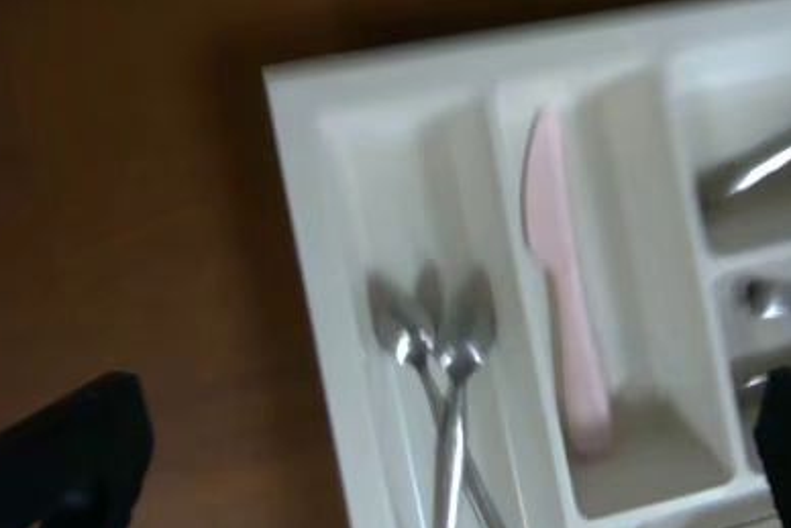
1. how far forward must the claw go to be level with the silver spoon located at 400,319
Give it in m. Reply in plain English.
The fingertips would draw level with the silver spoon located at 400,319 after a forward move of 0.192 m.
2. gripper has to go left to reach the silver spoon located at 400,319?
Yes
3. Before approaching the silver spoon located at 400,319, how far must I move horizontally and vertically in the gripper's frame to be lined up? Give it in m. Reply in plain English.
To center the silver spoon located at 400,319 on the tool axis, the gripper moves 0.029 m left and 0.139 m down.
